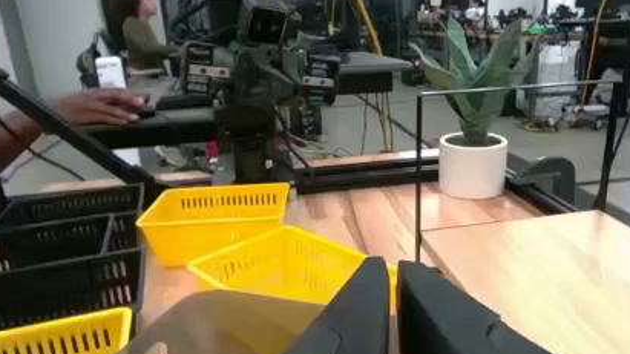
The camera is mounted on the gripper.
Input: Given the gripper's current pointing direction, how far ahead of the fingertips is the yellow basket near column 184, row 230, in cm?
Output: Something like 37.0 centimeters.
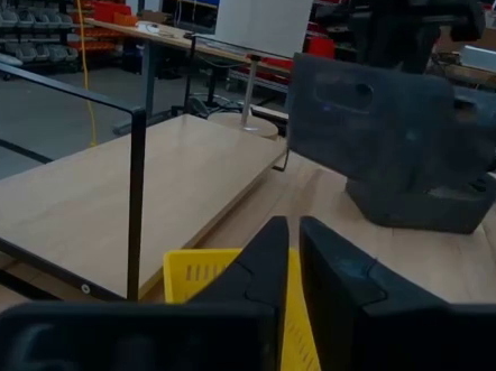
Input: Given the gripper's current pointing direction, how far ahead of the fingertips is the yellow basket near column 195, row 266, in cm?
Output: Something like 15.5 centimeters.
